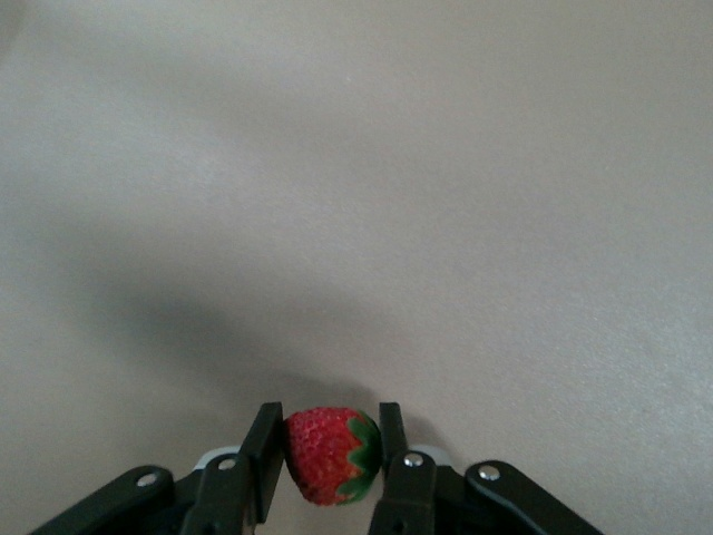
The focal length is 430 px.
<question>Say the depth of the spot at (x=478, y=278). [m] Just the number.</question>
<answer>0.184</answer>
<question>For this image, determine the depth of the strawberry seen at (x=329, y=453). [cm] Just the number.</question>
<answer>13.5</answer>
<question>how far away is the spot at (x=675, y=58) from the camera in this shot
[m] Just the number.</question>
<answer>0.185</answer>
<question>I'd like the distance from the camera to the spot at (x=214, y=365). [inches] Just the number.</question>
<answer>7.8</answer>
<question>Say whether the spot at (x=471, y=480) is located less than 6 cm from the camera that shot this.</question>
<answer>No.</answer>
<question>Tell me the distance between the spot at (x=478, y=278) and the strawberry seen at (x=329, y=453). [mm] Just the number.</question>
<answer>94</answer>
